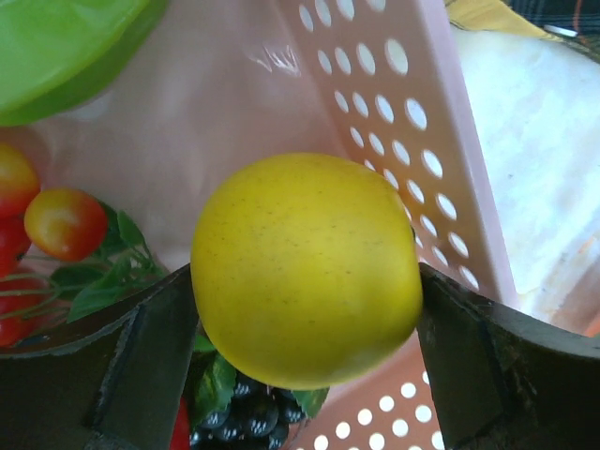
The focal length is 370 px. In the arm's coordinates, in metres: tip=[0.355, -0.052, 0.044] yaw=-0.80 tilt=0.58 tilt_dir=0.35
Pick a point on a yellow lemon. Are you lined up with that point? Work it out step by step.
Yellow lemon: pixel (307, 280)
Going straight down, the gripper lands at: (307, 272)
Error right in the picture: about -0.012 m
Error up in the picture: about 0.023 m (measured in the arm's xy plane; from this camera angle, the point appears below the landing spot)
Picture right, in the arm's axes = (cos(yaw), sin(yaw)) = (cos(-0.80), sin(-0.80)) = (0.697, -0.717)
Picture up, in the arm's axes = (-sin(yaw), cos(yaw)) = (0.717, 0.697)
Move = error right * picture right + error up * picture up = -0.012 * (0.697, -0.717) + 0.023 * (0.717, 0.697) = (0.008, 0.025) m
Target = tip + move = (0.355, -0.052) + (0.008, 0.025) = (0.363, -0.027) m
Length of the move = sqrt(0.008^2 + 0.025^2) = 0.026 m
Lined up (within 0.02 m)? 0.026 >= 0.02, so no
